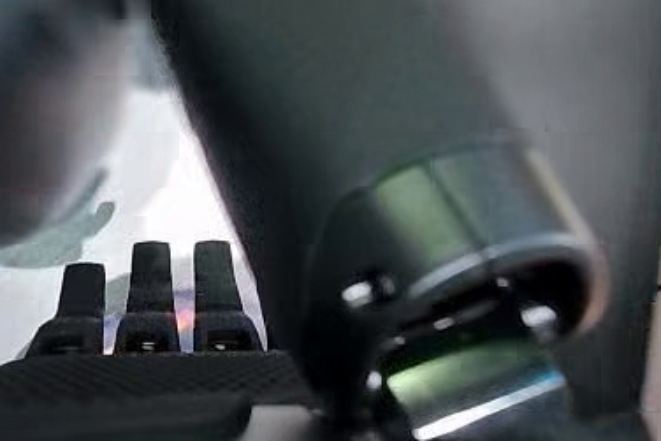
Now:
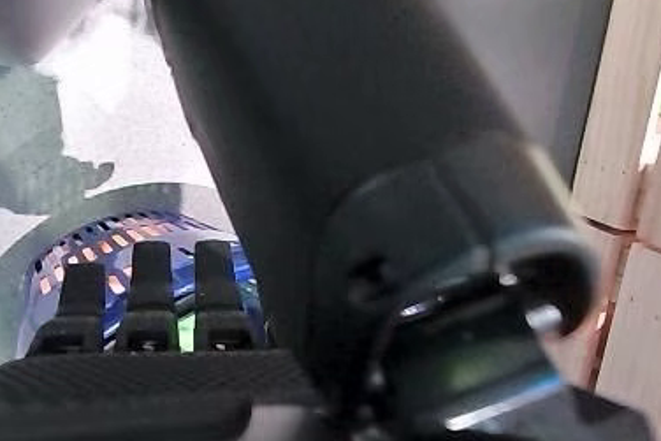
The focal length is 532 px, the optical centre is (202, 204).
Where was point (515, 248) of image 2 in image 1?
on the gripper
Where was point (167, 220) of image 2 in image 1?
hidden
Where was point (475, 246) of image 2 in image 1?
on the gripper
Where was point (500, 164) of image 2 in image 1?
on the gripper
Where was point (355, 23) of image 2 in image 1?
on the gripper
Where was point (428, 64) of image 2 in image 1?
on the gripper
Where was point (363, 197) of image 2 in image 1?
on the gripper
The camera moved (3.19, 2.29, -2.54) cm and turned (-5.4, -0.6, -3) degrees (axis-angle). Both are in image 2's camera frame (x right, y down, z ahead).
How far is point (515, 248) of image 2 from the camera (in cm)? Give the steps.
Match in image 1: it moves with the camera, so can't triangulate
Depth ≈ 5.3 cm
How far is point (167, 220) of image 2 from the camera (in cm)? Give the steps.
Match in image 1: hidden, so can't triangulate
Depth ≈ 55.8 cm
